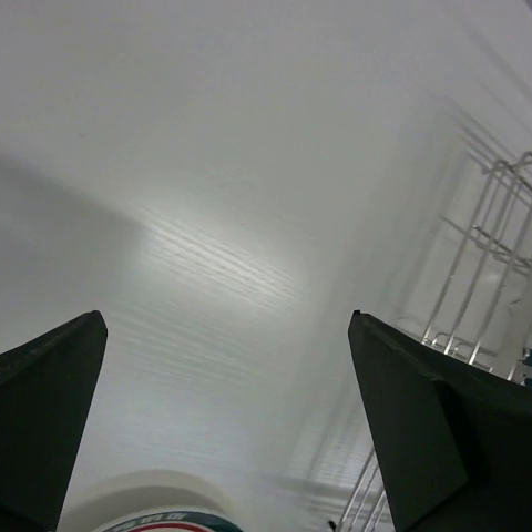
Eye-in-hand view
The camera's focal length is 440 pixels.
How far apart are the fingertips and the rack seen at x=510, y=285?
413 mm
